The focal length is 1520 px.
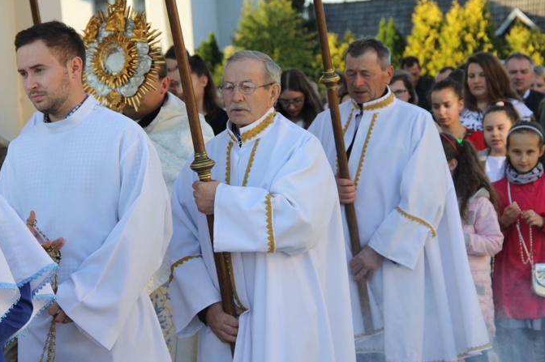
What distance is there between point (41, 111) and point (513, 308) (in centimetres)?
410

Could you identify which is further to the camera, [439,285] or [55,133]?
[439,285]

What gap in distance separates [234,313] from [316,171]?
737 mm

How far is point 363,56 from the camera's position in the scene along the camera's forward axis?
840 cm

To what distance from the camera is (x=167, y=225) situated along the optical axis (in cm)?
630

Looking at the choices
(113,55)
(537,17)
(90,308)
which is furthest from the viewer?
(537,17)

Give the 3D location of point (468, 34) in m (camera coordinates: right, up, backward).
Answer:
(4.47, 3.35, -34.63)

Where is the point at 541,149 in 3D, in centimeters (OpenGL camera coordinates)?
(171, 20, -964)

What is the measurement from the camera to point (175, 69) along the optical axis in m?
10.0

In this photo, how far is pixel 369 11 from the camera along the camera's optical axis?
183 feet

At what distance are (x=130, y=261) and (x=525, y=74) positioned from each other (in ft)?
25.8

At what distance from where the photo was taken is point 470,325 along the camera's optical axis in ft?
27.4

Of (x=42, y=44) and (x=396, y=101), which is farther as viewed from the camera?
(x=396, y=101)

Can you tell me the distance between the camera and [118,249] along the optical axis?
586 centimetres

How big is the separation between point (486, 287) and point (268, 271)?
3.02 metres

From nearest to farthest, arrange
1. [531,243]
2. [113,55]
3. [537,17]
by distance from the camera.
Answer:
1. [113,55]
2. [531,243]
3. [537,17]

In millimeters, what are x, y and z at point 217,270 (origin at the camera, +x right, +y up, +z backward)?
(-240, -390, -6644)

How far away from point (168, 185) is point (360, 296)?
1.31m

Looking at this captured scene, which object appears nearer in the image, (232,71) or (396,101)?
(232,71)

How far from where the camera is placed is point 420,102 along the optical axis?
15103 millimetres

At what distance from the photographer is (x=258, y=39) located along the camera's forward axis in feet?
127

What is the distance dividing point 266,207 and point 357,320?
2247mm

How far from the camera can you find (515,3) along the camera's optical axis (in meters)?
57.7
